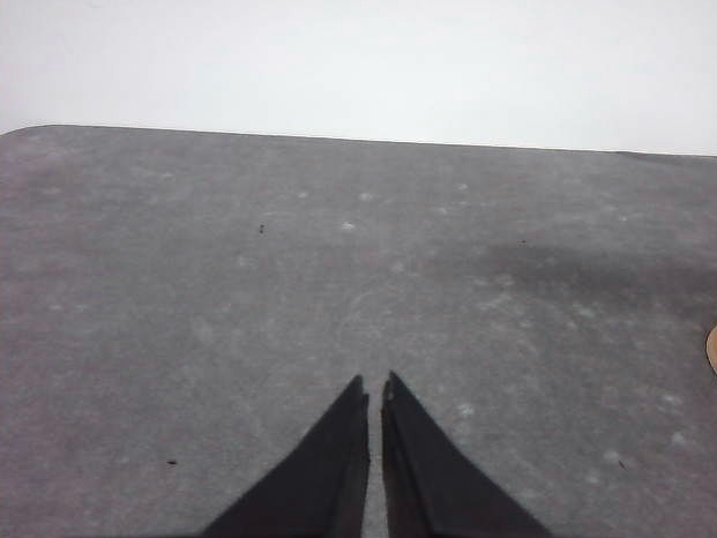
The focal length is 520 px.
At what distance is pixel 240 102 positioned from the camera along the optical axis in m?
0.678

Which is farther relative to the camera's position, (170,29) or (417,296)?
(170,29)

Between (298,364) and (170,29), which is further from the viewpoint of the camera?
(170,29)

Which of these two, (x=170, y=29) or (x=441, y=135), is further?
(x=441, y=135)

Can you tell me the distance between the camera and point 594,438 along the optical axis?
27.6 centimetres

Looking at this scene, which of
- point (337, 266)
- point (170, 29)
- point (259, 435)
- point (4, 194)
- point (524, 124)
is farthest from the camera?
point (524, 124)

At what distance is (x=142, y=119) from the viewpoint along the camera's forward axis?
2.261 ft

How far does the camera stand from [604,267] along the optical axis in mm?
437

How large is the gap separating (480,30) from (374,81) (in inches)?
5.58

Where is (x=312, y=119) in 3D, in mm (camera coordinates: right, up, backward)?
(-60, 196, -690)

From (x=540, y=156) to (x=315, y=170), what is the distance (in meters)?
0.305

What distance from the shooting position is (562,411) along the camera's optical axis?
291mm

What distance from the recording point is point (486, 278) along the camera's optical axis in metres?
0.413

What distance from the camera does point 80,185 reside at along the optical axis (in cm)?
53.1

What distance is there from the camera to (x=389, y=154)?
0.667 meters

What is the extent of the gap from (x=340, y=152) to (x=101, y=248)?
0.324 metres

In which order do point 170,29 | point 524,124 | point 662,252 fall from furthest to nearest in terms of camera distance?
point 524,124 > point 170,29 > point 662,252

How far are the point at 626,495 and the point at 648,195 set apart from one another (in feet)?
1.445

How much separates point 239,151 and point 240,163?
0.044m

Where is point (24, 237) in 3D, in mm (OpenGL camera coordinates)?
(-269, 26, -435)

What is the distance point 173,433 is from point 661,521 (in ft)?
0.768

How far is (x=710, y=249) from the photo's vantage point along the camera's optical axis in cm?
47.6

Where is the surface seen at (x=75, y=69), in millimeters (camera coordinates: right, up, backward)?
(-347, 245, -657)
